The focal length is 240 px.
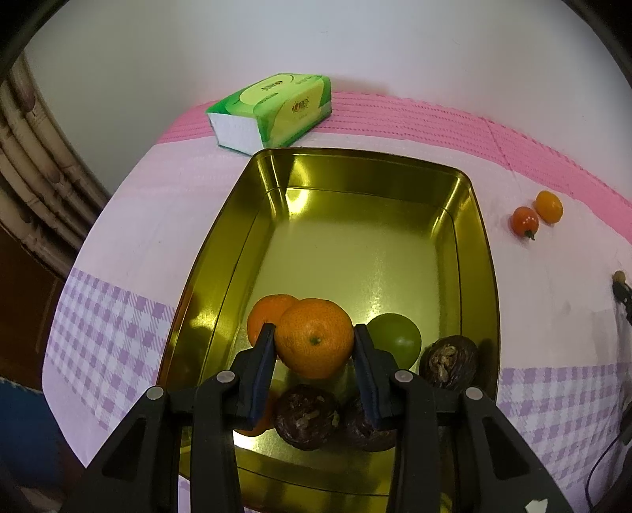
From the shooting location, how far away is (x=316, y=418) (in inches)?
4.35

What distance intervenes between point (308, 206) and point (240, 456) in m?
0.201

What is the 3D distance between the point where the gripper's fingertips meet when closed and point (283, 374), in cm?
4.2

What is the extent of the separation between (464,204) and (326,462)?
8.12 inches

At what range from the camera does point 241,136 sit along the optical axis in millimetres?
235

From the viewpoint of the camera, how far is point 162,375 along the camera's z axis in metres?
0.105

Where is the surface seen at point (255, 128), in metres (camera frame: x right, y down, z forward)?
(-0.061, -0.142, 0.213)

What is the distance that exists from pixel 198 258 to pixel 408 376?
0.127m

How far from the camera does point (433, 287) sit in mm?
163

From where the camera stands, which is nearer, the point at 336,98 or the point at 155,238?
the point at 155,238

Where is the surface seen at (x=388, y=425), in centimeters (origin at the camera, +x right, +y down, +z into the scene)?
(2.4, 5.1, 6.4)

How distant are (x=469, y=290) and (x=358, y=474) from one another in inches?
5.59

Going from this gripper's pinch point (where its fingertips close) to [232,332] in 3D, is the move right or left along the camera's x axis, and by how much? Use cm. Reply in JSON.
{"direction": "left", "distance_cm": 5.8}

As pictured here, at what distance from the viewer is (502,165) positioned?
22.7 cm

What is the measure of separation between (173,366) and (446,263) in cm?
20.1

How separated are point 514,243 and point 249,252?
0.243 m

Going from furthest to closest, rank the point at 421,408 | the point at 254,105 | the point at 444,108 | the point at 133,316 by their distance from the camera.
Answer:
the point at 444,108
the point at 254,105
the point at 133,316
the point at 421,408

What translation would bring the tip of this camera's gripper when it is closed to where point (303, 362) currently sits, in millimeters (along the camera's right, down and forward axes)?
(-5, 6, -31)

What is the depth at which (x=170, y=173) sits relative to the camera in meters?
0.266

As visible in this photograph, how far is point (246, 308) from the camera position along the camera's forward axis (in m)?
0.167

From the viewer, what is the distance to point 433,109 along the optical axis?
0.292 metres

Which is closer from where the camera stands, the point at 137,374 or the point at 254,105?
the point at 137,374

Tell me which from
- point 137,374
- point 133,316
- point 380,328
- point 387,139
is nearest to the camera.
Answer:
point 380,328

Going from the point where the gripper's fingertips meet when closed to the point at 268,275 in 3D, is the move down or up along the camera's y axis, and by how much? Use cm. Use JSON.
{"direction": "up", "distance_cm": 3.0}

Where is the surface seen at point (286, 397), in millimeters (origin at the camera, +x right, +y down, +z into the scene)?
(-16, 73, 123)

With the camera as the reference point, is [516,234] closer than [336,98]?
Yes

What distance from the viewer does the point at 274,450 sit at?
0.121 meters
